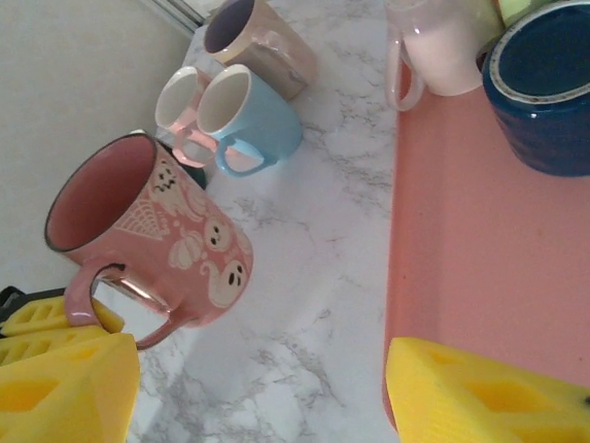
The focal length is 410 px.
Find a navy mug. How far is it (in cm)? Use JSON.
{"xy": [544, 93], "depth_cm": 22.9}
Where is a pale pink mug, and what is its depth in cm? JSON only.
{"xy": [441, 31], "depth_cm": 30.4}
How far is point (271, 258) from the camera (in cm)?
44.7
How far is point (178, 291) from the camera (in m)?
0.239
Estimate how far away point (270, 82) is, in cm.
47.6
